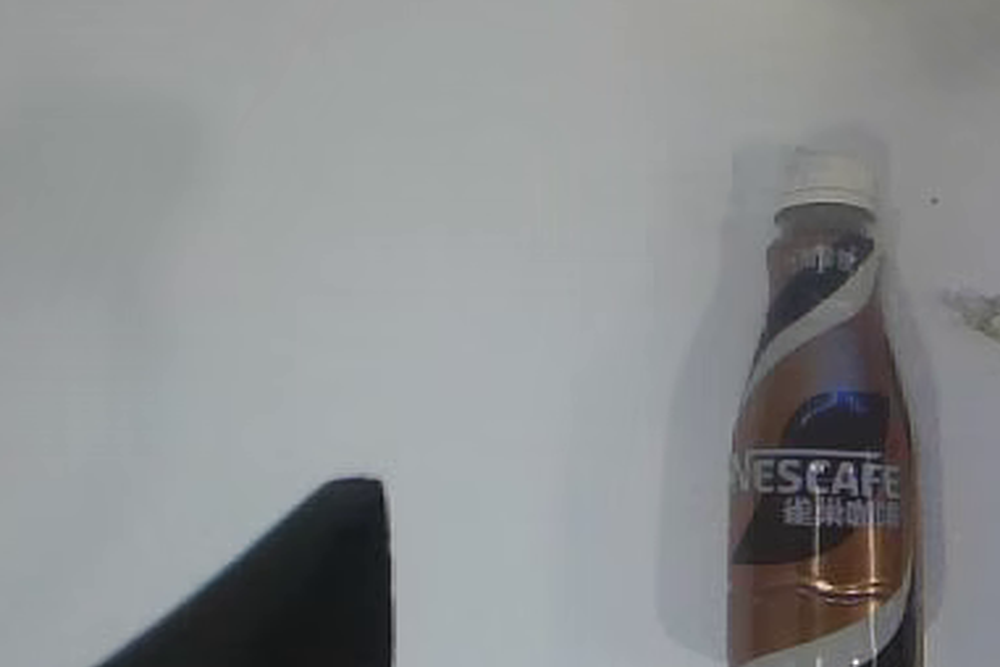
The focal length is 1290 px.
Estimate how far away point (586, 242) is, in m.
0.440
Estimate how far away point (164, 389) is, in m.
0.430
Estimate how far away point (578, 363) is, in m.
0.433
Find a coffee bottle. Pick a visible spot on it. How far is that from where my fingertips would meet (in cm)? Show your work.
Where the fingertips would meet: at (716, 568), depth ~ 12.0 cm
Coffee bottle: at (822, 468), depth ~ 37.2 cm
Ahead = object depth - fingertip depth = 37.2 - 12.0 = 25.2 cm
Right of the fingertips ~ 3.5 cm
Down from the fingertips ~ 3.8 cm
Straight-line distance = sqrt(ahead**2 + right**2 + down**2) = sqrt(25.2**2 + 3.5**2 + 3.8**2) = 25.7 cm
